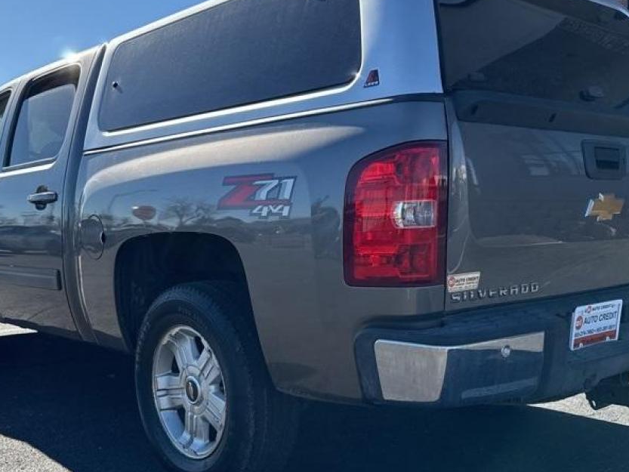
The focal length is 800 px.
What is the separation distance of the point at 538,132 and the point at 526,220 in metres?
0.33

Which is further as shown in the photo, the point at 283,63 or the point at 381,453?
the point at 381,453

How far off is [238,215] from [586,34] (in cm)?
172

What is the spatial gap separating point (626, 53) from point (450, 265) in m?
1.70

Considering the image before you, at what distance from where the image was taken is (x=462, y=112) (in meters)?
2.62

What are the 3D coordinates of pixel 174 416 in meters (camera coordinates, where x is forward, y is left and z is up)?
(3.45, 0.61, -0.79)

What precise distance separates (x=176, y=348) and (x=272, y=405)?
2.02ft

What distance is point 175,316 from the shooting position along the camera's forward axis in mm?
3277

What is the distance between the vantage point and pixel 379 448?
3850 mm

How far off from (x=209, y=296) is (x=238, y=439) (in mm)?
568

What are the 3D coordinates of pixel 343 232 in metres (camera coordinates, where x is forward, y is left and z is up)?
(2.59, -0.09, 0.01)

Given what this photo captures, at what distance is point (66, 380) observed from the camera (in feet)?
17.4

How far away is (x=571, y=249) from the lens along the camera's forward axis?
302 centimetres

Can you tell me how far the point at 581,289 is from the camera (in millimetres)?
3131

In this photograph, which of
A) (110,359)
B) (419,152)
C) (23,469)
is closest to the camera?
(419,152)

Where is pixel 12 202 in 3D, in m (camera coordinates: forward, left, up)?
(4.43, 1.70, 0.19)

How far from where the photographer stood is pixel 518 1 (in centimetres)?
320

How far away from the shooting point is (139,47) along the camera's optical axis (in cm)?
397

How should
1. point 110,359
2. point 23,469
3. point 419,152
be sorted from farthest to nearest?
point 110,359 > point 23,469 > point 419,152

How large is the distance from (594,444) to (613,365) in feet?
3.40

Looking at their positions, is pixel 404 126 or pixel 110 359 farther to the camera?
pixel 110 359

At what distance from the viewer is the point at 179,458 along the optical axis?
3317 mm
